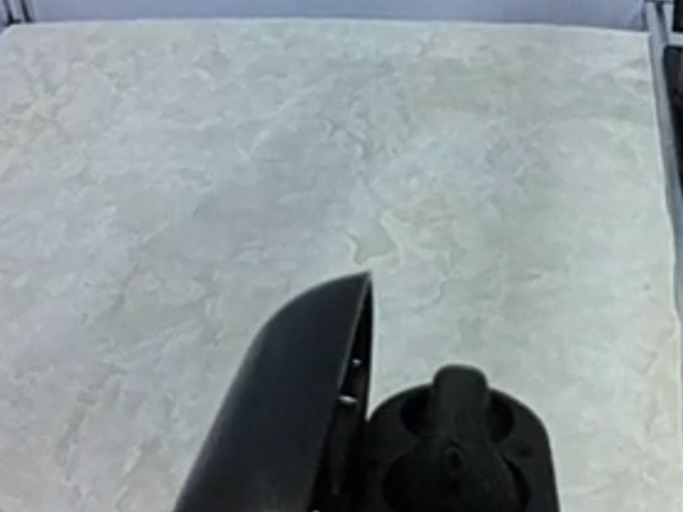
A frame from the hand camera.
**Question:** Please compare pixel 444,292 and pixel 248,8 and say which is nearer to the camera.
**Answer:** pixel 444,292

**Question:** Is pixel 388,133 nearer the camera than pixel 226,376, or is it the reverse?
**Answer:** pixel 226,376

**Question:** in the picture how much farther away pixel 615,231 is than pixel 126,425
[cm]
**Answer:** 7.5

**Question:** depth from camera for pixel 18,508
[cm]
**Answer:** 40.7

**Question:** So how far is pixel 126,425 from pixel 444,292 (cm)?
**Answer:** 20.0

